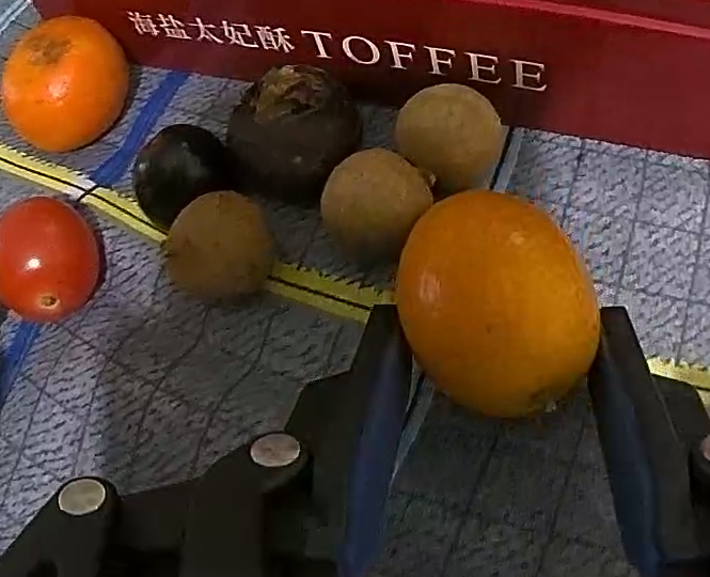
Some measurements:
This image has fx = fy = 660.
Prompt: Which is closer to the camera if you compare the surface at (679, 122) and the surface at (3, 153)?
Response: The surface at (679, 122).

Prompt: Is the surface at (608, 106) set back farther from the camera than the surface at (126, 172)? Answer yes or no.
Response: No.

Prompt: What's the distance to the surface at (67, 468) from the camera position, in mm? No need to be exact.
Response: 148mm.

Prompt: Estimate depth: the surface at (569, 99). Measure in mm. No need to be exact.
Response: 140mm.

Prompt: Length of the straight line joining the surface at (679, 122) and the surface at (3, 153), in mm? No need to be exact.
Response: 204mm.

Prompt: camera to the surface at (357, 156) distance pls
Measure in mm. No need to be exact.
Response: 141mm.

